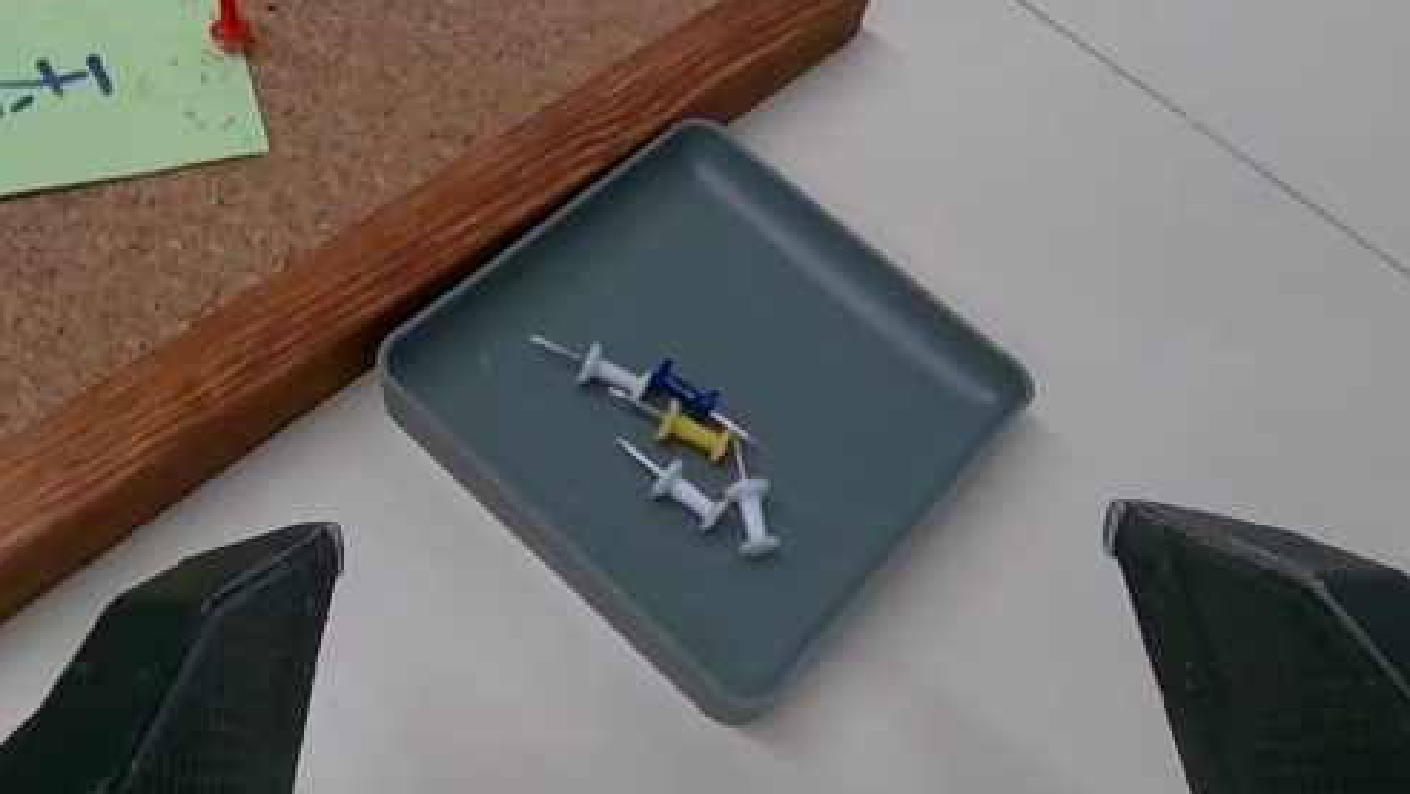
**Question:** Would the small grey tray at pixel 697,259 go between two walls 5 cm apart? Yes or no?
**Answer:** No

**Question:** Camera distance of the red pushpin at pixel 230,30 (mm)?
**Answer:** 222 mm

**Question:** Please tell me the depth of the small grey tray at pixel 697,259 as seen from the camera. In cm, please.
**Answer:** 23.0 cm

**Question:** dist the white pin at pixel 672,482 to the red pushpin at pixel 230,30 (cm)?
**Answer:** 12.5 cm

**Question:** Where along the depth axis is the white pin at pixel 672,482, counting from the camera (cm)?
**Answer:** 20.5 cm

